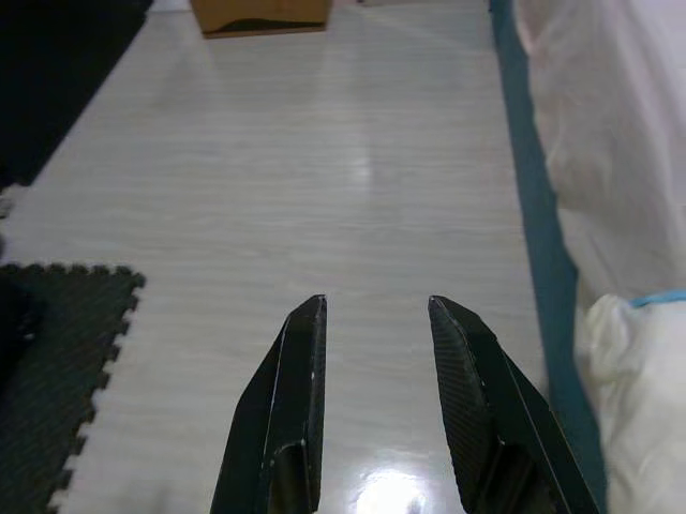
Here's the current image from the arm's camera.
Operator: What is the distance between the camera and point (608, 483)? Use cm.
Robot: 35.3 centimeters
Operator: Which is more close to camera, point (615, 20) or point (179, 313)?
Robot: point (615, 20)
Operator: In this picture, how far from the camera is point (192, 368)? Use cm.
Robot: 79.9 centimeters
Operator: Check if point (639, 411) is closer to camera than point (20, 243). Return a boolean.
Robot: true
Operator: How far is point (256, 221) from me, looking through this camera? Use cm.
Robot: 94.4 centimeters
